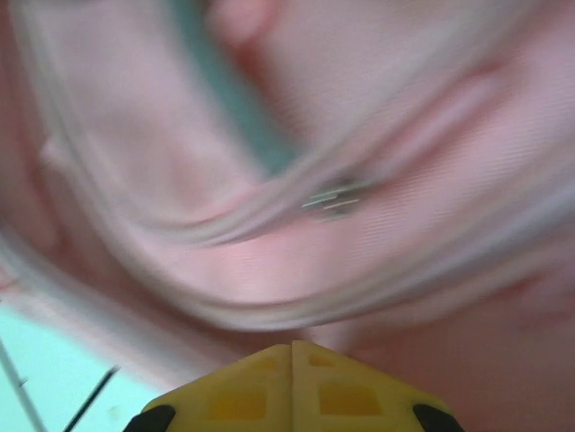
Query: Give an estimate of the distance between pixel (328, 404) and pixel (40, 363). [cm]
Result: about 21.6 centimetres
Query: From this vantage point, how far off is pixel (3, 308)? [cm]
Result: about 23.9 centimetres
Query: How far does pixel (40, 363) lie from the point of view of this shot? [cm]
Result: about 21.8 centimetres
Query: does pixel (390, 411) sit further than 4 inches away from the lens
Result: no
